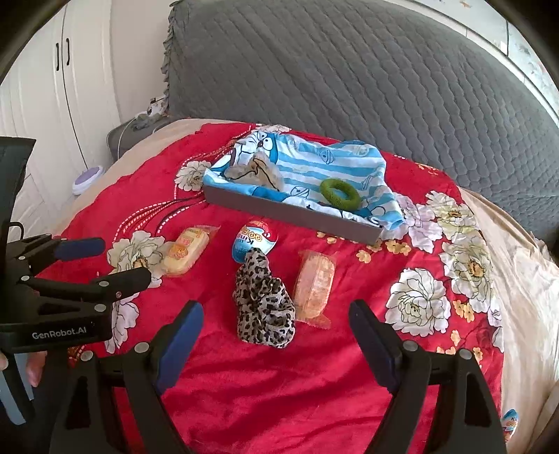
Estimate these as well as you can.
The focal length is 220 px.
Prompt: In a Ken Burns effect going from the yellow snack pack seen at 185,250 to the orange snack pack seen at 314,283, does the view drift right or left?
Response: right

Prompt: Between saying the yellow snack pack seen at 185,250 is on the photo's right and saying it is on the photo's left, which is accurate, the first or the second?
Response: the second

